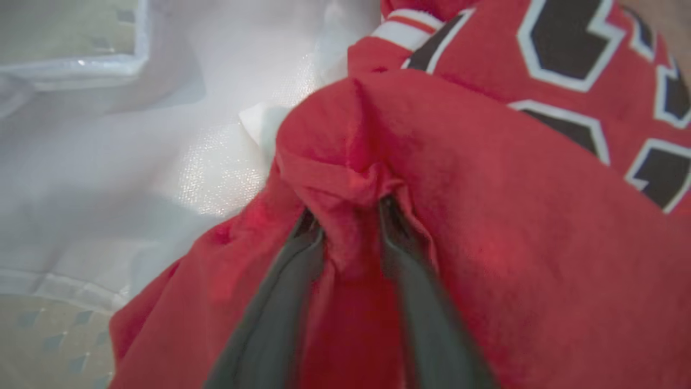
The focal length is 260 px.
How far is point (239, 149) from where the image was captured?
0.532 ft

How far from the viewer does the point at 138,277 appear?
14.2cm

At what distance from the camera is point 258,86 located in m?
0.161

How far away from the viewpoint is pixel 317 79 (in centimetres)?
16.9

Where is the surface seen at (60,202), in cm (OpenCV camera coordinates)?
(-13.4, -0.2, 11.5)

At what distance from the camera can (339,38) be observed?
0.551 ft

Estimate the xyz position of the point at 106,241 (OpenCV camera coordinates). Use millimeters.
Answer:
(-125, 18, 131)

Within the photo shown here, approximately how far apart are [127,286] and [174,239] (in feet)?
0.110

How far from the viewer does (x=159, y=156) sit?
141 mm

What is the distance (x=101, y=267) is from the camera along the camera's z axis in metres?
0.130

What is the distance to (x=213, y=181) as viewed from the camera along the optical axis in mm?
158

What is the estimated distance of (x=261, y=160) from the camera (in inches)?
6.48

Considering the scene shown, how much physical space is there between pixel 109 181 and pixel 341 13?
0.165 meters

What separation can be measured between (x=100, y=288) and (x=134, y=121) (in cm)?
8.9

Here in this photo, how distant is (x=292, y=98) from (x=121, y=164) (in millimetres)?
100

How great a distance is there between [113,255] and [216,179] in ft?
0.220

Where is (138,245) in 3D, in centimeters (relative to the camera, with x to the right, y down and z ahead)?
(-11.7, 2.2, 14.3)

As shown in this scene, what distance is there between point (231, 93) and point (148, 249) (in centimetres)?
10.3
